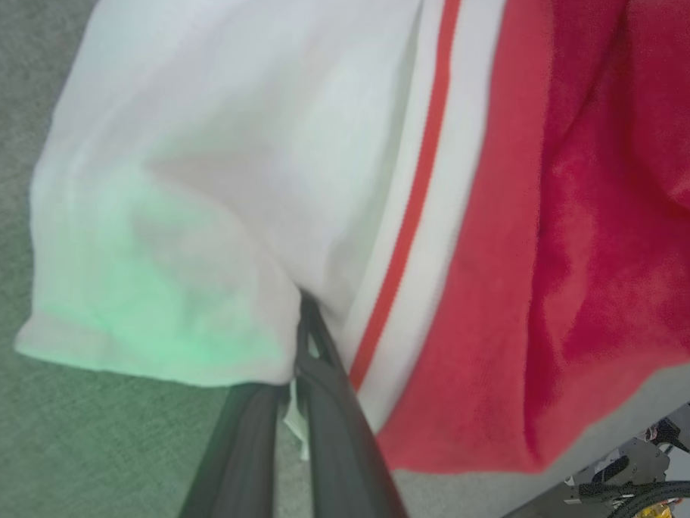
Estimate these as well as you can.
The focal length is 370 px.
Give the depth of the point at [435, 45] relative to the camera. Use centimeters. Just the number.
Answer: 9.4
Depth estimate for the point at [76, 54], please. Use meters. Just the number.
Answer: 0.069
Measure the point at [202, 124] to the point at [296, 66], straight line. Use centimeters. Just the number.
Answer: 2.6
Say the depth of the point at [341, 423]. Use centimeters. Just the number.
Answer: 6.3
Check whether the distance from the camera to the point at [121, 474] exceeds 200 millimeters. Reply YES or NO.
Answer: NO
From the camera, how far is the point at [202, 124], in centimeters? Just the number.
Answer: 8.0
